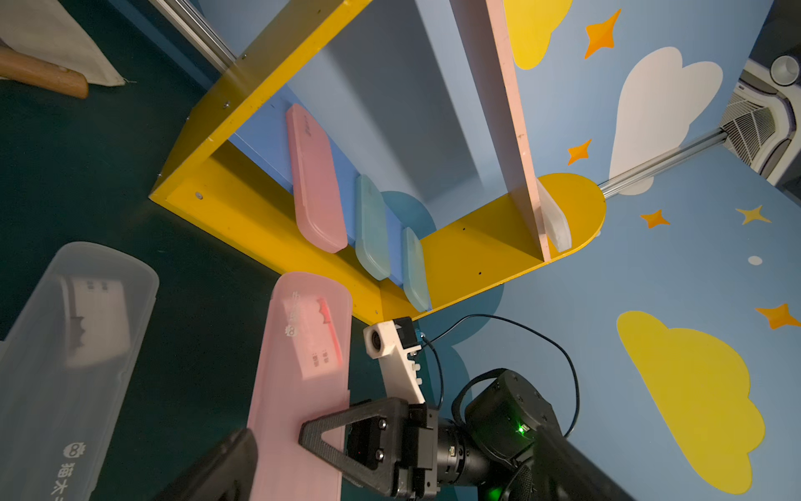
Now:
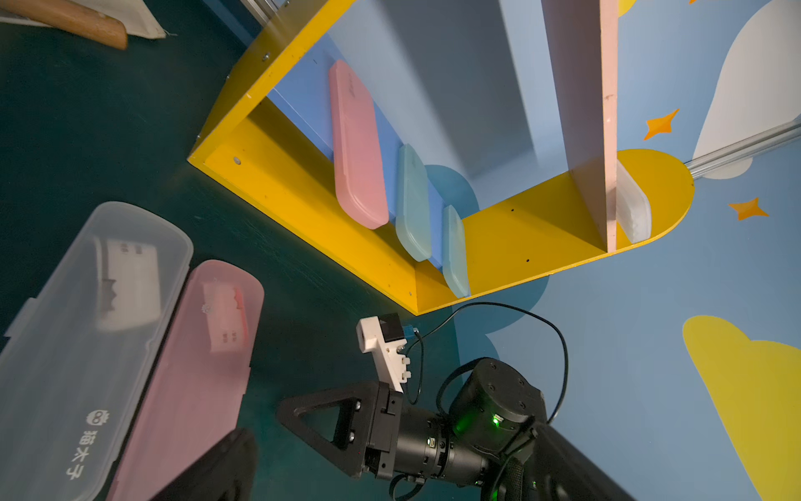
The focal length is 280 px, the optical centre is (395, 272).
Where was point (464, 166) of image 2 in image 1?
[419, 191]
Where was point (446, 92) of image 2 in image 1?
[397, 127]
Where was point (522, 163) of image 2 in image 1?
[469, 187]
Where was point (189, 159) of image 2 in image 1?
[151, 197]
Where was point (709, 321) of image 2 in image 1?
[634, 314]
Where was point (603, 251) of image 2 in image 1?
[541, 260]
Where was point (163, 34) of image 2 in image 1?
[122, 82]
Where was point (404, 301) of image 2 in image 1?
[370, 319]
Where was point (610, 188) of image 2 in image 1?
[535, 207]
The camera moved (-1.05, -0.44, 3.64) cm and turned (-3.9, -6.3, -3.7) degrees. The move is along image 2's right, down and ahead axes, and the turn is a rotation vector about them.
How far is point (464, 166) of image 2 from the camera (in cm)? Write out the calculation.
Same point in image 1: (419, 191)
Lens distortion: small
Corrected for the turn = (419, 191) rotated by (3.9, 6.3, 3.7) degrees = (457, 171)
Shift in x = 457 - 464 = -7 px, too small to triangulate
Depth ≈ 70.2 cm
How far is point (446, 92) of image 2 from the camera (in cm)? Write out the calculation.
Same point in image 1: (397, 127)
Lens distortion: small, but non-square pixels can throw off triangulation
Depth ≈ 54.6 cm
